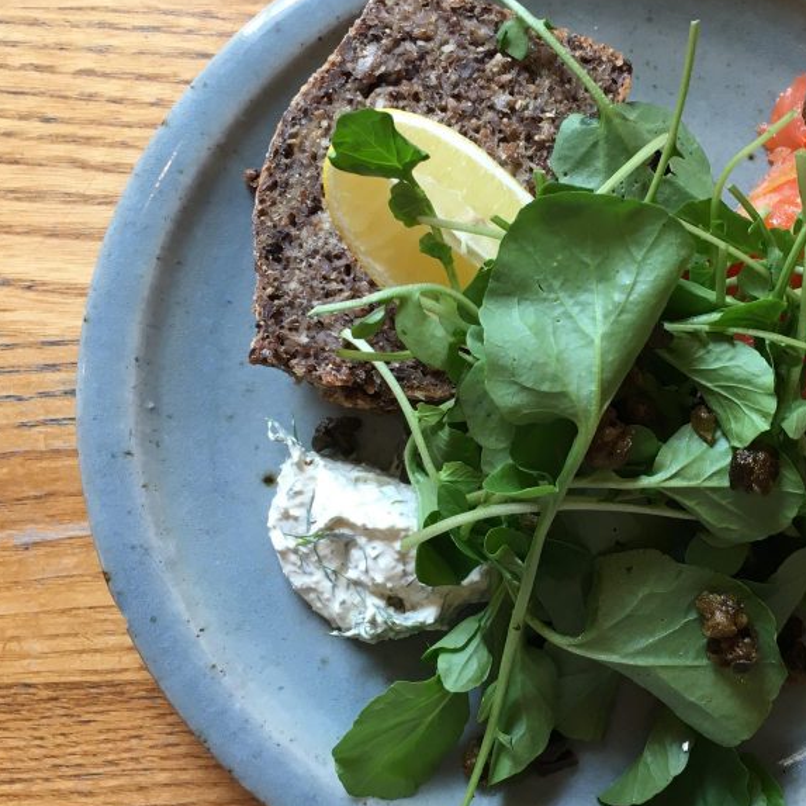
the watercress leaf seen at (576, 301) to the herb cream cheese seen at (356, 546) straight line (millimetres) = 94
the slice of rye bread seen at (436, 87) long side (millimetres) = 111
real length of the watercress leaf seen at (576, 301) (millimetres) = 54
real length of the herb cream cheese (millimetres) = 65
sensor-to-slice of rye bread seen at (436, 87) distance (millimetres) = 360
